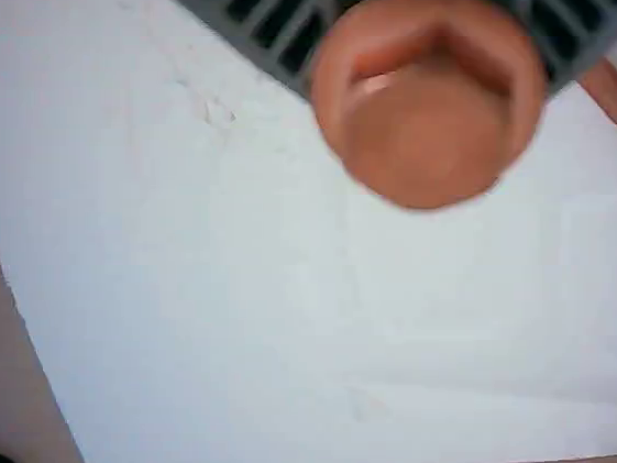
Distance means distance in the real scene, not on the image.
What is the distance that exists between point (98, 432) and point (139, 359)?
3.9 cm

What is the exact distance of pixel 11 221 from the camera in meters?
0.250

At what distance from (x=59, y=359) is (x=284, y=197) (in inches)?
5.55

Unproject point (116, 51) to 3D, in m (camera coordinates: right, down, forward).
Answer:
(-0.085, -0.079, 0.217)

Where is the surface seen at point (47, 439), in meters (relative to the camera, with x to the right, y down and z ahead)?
(-0.125, 0.100, 0.237)

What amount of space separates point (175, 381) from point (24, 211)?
114 mm

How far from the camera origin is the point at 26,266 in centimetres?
25.2

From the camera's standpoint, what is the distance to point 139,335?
25.2cm

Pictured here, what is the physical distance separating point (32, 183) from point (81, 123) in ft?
0.136

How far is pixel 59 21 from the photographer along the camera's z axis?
21.7 centimetres

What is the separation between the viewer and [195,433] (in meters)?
0.253

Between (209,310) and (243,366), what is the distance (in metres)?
0.033

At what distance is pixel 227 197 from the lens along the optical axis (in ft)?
0.754

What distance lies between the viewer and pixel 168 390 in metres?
0.254

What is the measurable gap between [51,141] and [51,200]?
0.097 feet

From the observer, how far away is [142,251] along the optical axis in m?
0.246

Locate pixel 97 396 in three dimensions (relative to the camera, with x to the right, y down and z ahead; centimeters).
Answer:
(-10.6, 8.3, 24.9)

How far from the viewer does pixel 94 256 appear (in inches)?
9.77
